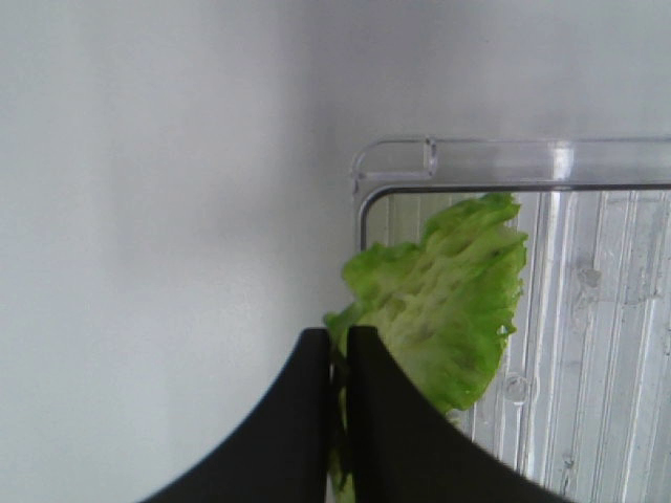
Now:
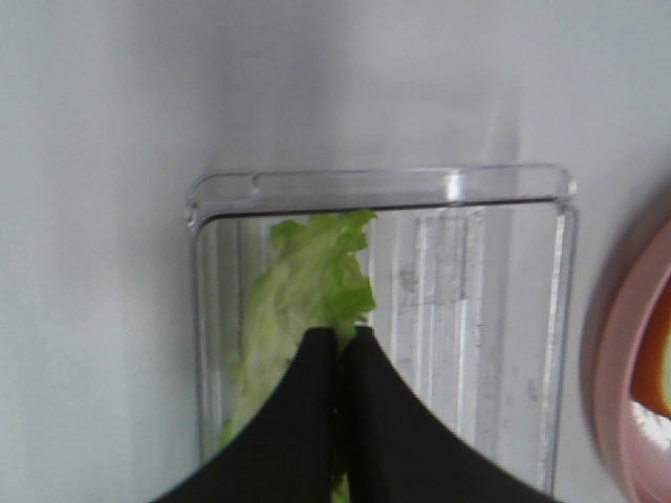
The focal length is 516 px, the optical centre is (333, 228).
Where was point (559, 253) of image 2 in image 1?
out of view
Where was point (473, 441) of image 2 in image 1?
[648, 461]
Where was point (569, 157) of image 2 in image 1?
out of view
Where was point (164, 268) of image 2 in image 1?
[319, 243]
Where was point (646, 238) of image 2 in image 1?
out of view
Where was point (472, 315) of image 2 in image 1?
[663, 317]
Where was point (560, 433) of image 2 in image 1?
out of view
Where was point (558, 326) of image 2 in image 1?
out of view
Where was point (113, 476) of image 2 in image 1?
hidden
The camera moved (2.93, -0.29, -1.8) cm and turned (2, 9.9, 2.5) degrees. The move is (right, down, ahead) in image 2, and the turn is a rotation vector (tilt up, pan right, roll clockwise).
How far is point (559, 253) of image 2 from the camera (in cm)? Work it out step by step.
In image 1: out of view, so can't triangulate
Depth ≈ 24.9 cm
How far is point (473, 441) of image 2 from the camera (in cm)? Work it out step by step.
In image 1: (648, 461)
Lens distortion: small
Corrected for the turn = (648, 461) rotated by (-2, -9.9, -2.5) degrees = (549, 451)
Parallax in x = 549 − 473 = 76 px
Pixels from centre = 549 − 333 = 216 px
Depth = (focal length × move right − pixels from centre × move ahead) ÷ parallax = (516 × 2.93 − 216 × (-1.8)) ÷ 76 = (1511.88 − (-388.8)) ÷ 76 = 1900.68 ÷ 76 = 25.0 cm
